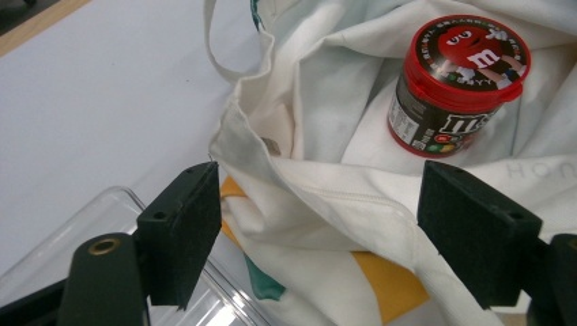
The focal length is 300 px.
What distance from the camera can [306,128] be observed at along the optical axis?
21.4 centimetres

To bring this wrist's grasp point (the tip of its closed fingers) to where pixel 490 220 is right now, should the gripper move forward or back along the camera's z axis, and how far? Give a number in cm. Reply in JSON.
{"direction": "back", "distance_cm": 4.5}

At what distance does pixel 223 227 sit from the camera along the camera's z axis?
18.1 cm

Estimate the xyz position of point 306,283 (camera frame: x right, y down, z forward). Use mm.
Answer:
(9, 63, 155)

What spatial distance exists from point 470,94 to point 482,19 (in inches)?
2.32

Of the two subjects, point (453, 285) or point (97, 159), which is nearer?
point (453, 285)

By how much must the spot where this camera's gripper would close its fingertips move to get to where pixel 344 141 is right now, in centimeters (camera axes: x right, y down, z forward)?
(3.3, -2.4, 11.2)

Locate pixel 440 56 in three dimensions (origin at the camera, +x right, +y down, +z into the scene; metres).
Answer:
(0.086, -0.061, 0.166)

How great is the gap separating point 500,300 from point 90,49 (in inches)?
15.22

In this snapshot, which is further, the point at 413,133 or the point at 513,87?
the point at 413,133

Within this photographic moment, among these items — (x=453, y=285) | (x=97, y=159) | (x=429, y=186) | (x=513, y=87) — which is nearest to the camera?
(x=429, y=186)

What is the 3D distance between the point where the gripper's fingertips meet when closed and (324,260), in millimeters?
67

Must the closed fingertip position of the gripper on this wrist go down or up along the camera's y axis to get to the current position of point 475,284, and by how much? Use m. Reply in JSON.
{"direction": "down", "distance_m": 0.023}

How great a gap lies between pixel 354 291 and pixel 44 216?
236 millimetres

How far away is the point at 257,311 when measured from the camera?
0.18m

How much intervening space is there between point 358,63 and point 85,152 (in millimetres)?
238

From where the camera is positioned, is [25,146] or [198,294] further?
[25,146]

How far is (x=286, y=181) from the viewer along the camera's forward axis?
5.07 inches

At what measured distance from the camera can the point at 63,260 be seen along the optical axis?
0.21 metres

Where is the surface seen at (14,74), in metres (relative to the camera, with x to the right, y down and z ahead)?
(-0.283, -0.092, 0.303)

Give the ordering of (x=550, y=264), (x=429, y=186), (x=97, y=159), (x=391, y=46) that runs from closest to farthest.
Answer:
(x=550, y=264)
(x=429, y=186)
(x=391, y=46)
(x=97, y=159)

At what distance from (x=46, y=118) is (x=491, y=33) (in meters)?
0.36

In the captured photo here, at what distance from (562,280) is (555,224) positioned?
110mm

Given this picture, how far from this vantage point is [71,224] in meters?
0.22

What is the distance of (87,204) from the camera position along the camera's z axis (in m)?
0.23

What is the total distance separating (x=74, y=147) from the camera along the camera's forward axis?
25.4cm

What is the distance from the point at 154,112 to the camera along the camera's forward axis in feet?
0.86
